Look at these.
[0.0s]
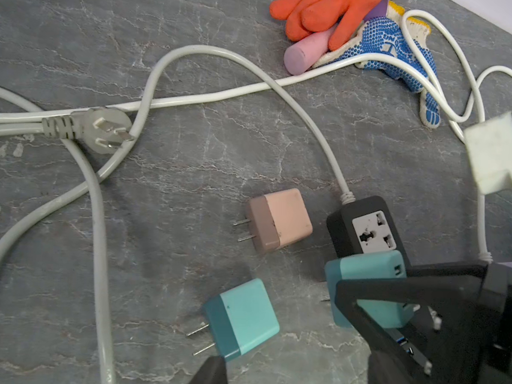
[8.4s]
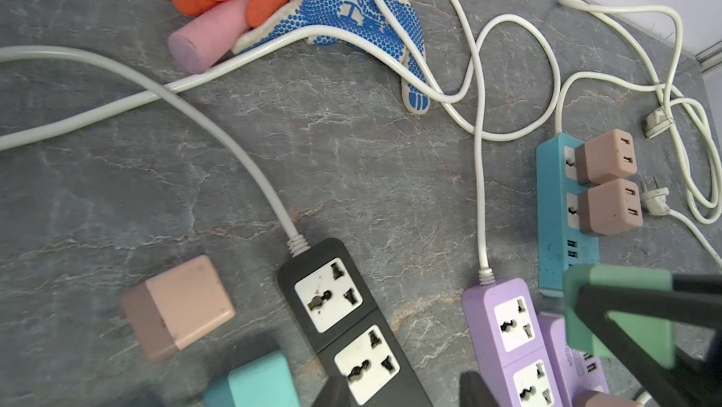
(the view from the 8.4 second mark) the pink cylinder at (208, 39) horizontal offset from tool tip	left: 0.124m
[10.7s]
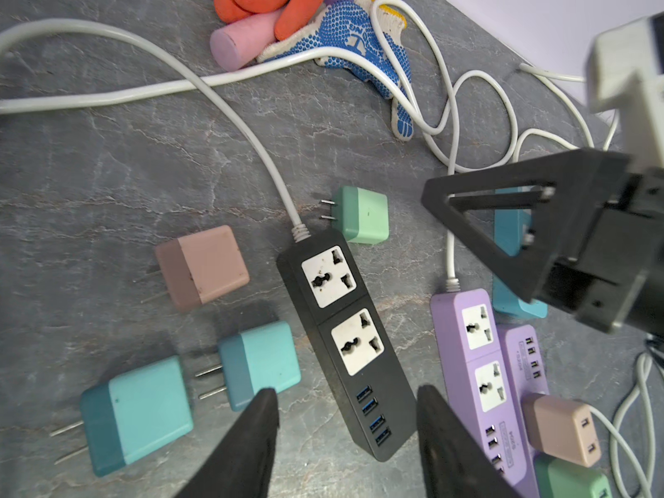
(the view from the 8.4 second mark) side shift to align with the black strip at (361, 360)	left: 0.023m
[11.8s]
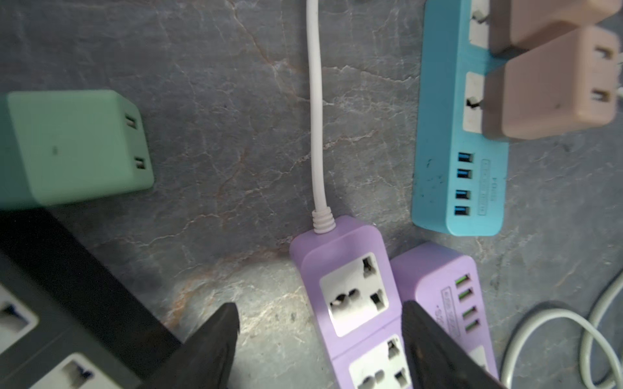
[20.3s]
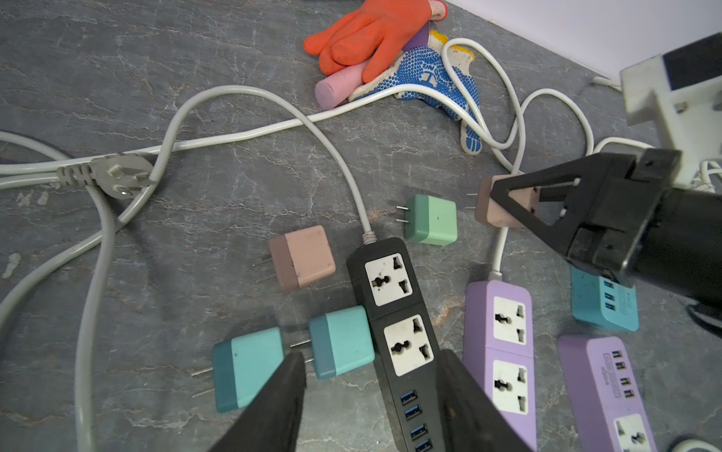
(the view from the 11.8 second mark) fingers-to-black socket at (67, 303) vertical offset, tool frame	up: 0.011m
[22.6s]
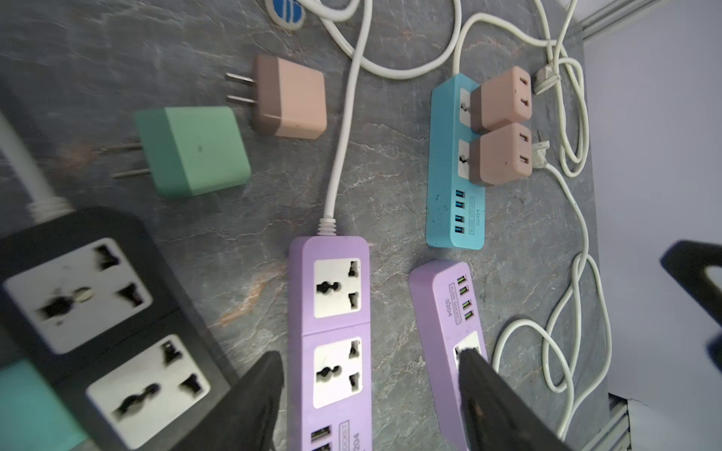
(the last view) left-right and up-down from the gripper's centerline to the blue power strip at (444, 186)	right: 0.076m; up: 0.008m
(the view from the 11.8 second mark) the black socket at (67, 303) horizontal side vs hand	left
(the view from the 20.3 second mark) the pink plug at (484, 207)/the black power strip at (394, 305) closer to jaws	the black power strip
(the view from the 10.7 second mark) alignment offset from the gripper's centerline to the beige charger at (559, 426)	right: 0.185m; down: 0.146m
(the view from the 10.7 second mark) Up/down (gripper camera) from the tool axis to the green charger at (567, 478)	down
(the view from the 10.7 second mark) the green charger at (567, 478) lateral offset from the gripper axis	right: 0.190m
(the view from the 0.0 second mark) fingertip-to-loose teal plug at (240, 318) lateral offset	left: 0.035m
